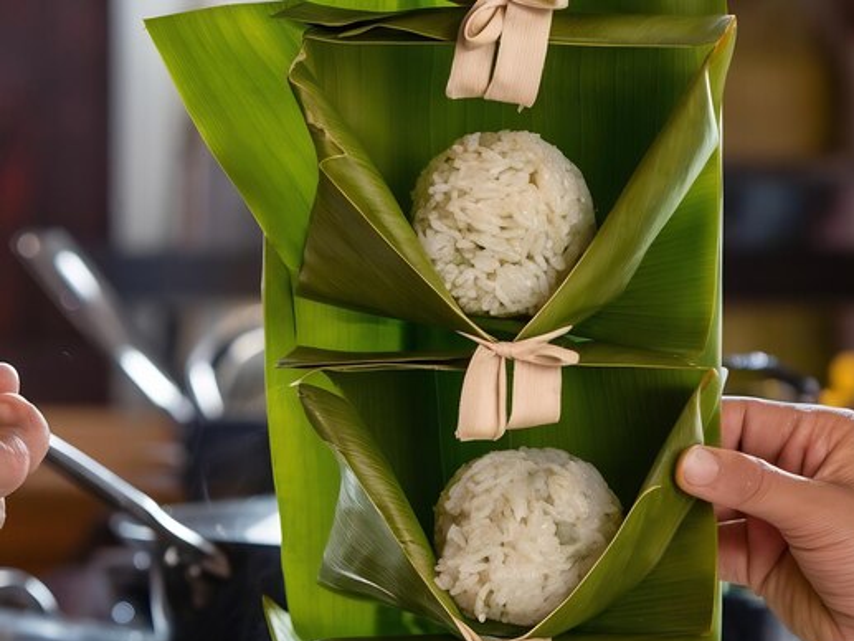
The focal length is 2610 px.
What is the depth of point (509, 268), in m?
1.092
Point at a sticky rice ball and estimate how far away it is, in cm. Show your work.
Location: (521, 532)
Opposite edges: (446, 592), (597, 470)
Span in pixels = √((597 - 446)² + (592 - 470)²) = 194 px
True span ≈ 8.1 cm
Depth = focal length × true span / span in pixels = 2610 × 8.1 / 194 = 109.0 cm
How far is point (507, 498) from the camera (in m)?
1.094
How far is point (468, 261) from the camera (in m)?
1.096
